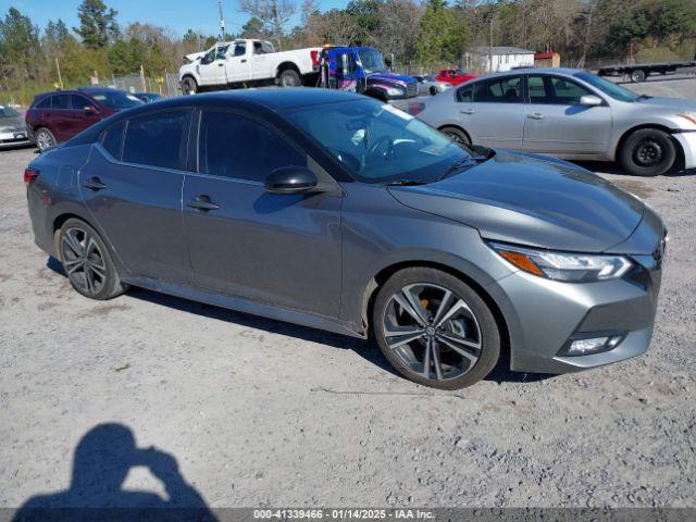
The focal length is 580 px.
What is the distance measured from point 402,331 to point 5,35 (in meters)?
77.9

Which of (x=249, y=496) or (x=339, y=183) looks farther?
(x=339, y=183)

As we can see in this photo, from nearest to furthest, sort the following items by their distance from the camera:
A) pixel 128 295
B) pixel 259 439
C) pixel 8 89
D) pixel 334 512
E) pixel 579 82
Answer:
pixel 334 512, pixel 259 439, pixel 128 295, pixel 579 82, pixel 8 89

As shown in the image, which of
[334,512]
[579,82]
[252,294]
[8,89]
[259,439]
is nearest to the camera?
[334,512]

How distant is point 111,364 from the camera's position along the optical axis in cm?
378

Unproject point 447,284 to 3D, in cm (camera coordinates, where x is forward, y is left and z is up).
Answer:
(303, -52, -12)

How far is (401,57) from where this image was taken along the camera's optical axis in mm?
68938

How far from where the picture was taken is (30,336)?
4277 mm

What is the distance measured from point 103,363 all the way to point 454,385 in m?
2.26

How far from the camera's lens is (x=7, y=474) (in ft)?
9.16

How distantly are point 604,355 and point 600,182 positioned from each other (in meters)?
1.39

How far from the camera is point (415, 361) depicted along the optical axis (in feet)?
10.9

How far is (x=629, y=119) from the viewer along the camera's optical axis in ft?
25.7

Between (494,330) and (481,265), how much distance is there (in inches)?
13.9

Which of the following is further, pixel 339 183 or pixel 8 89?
pixel 8 89

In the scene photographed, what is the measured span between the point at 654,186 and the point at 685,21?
64.7 meters

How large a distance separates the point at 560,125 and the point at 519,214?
19.3ft

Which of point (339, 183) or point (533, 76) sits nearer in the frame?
point (339, 183)

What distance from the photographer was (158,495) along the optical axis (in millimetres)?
2605

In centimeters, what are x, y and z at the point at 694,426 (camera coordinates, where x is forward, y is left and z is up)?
(282, -169, -81)

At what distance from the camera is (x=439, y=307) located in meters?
3.11

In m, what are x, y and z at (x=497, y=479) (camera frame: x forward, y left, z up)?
(2.58, -0.67, -0.97)

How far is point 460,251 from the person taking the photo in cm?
293
